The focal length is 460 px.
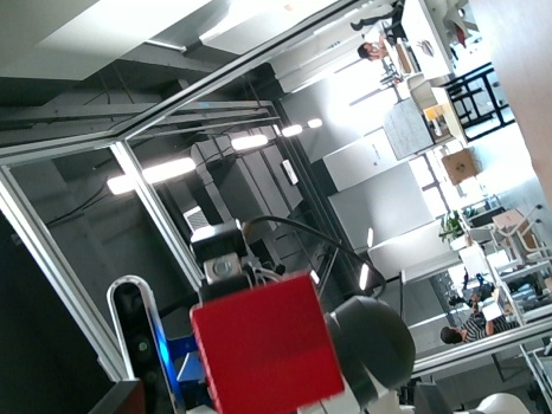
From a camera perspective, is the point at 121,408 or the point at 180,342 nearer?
the point at 121,408

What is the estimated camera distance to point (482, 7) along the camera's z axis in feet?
3.692

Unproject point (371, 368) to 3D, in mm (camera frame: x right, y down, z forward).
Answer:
(68, 116, 319)

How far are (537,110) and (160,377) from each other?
1.058 metres

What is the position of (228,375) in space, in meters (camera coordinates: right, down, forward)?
(-0.025, 0.088, 0.236)

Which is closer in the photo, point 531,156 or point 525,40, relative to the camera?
point 525,40

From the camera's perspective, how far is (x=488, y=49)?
4.060ft

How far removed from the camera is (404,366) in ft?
1.042

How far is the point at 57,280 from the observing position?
1.097 m

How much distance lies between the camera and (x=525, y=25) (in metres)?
0.879

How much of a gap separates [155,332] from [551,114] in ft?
3.154

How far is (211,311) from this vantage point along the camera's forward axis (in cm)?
24.1

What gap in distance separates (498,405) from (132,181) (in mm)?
1162

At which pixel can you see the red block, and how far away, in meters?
[269, 348], 0.237 meters

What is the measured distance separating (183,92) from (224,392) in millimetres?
1257

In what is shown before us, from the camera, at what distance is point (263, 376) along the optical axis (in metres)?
0.236

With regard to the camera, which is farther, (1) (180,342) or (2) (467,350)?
(2) (467,350)

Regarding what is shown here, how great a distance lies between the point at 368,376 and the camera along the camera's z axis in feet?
1.047
